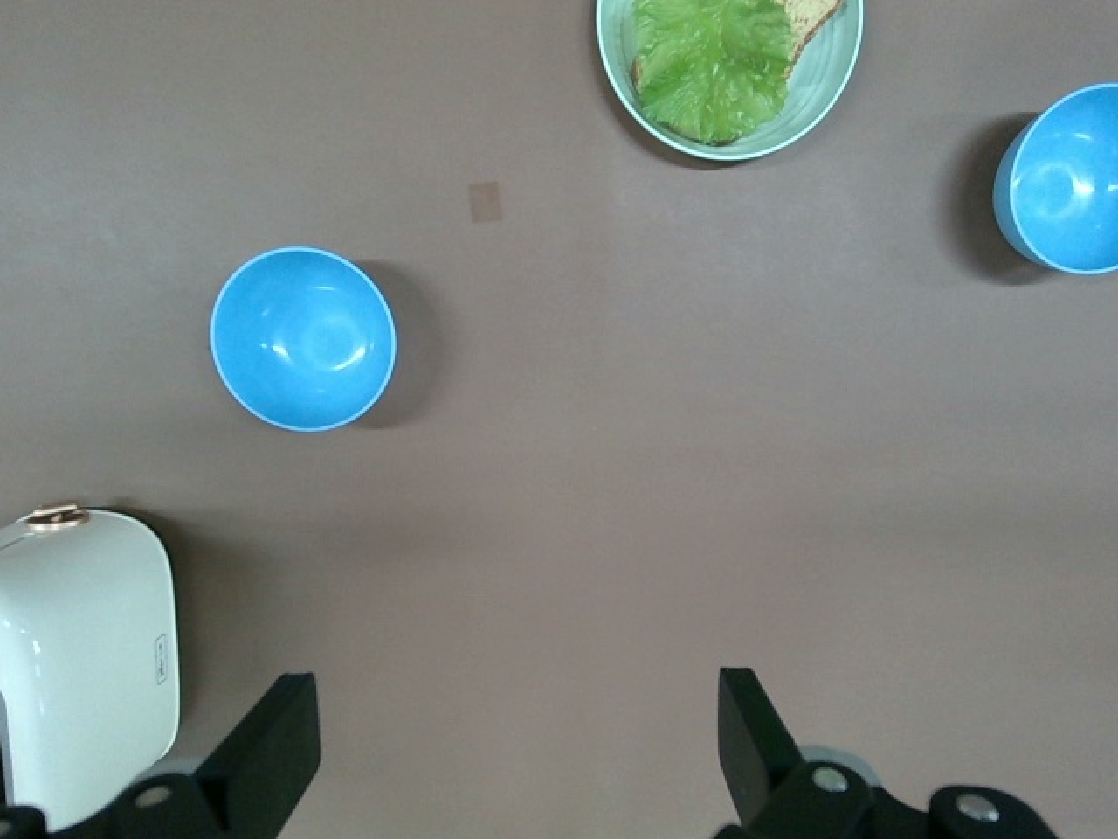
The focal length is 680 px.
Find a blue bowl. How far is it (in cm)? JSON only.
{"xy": [301, 324], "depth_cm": 53.4}
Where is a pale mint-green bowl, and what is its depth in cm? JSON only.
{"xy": [821, 74], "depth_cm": 51.5}
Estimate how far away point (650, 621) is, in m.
0.598
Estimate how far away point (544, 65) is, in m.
0.516
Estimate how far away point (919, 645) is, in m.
0.611
